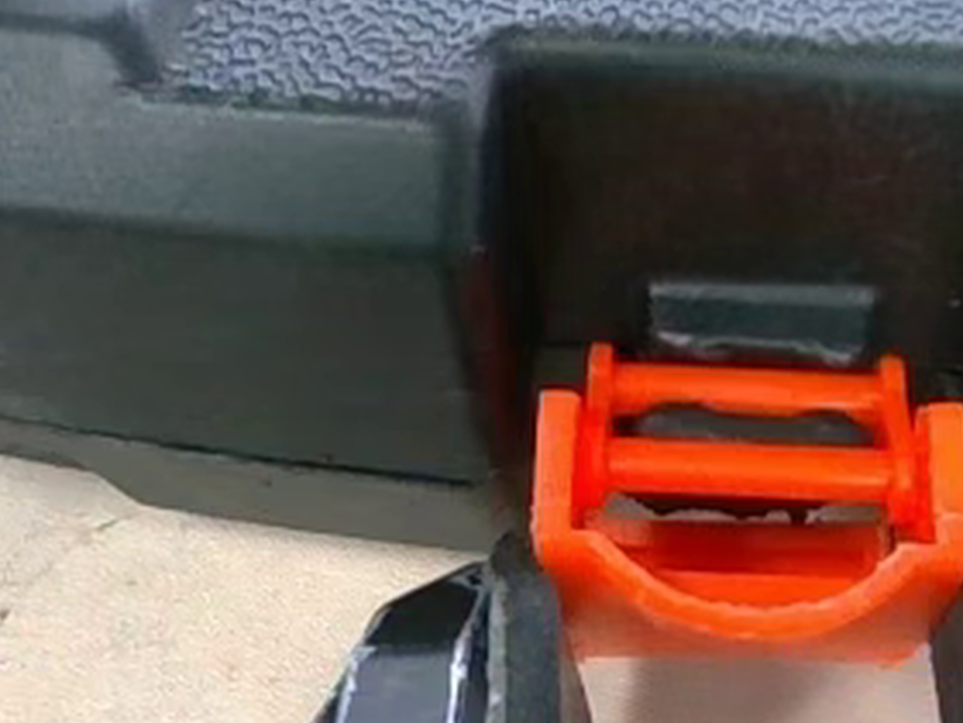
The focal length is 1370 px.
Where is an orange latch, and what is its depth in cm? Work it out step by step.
Pixel: (809, 587)
Edge pixels: (753, 646), (760, 371)
Size in the image = √((760 - 753)² + (646 - 371)²) = 275 px
Real size ≈ 1.8 cm
Depth = focal length × real size / size in the image = 1370 × 1.8 / 275 = 9.0 cm
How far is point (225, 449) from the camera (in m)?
0.099
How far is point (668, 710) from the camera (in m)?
0.118
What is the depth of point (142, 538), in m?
0.124
